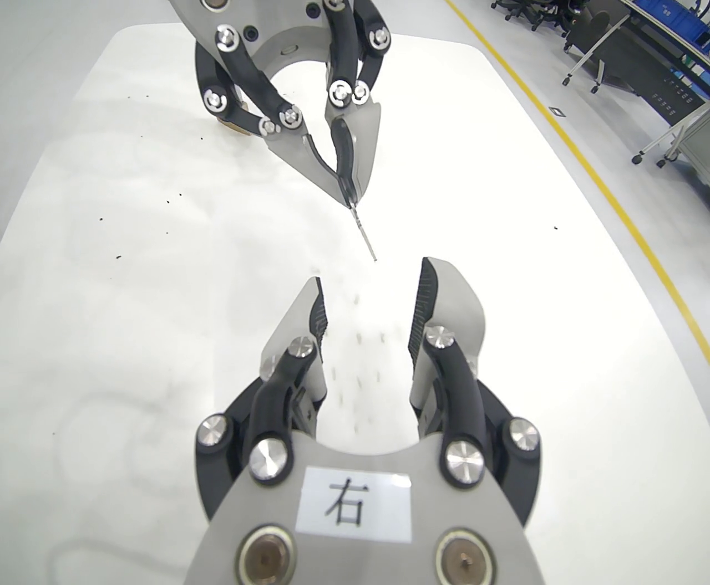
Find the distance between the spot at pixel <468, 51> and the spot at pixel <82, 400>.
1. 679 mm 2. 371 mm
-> 1
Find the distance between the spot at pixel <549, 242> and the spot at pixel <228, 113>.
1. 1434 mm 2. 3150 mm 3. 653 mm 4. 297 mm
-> 4
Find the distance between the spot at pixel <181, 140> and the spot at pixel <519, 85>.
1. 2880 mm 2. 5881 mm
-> 1
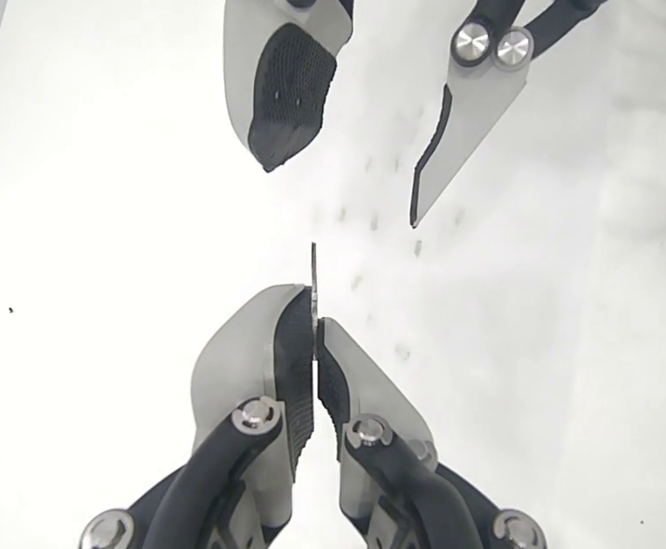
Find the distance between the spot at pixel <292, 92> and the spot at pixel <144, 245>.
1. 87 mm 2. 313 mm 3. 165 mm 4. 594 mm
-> 3
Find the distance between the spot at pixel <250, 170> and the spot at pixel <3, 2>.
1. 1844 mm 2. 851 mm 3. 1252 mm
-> 1
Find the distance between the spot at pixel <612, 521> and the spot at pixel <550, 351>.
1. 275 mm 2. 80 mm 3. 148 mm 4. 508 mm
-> 2
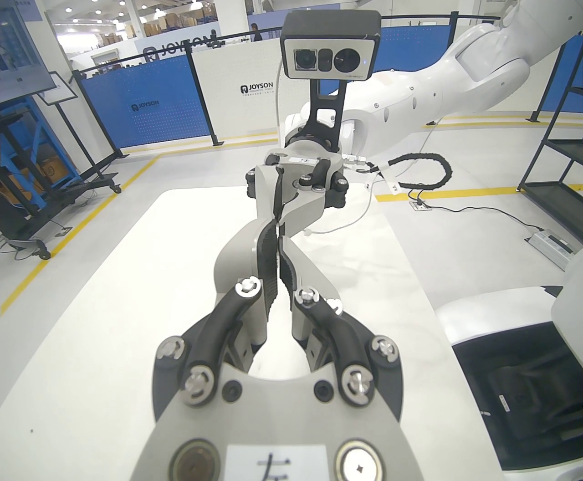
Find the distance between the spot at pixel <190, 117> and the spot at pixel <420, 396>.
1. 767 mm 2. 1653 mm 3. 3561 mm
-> 3
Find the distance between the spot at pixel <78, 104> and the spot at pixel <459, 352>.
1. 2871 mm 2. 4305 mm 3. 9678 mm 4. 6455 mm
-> 2
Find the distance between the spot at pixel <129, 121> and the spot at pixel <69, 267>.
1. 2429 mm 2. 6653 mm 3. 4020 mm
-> 1
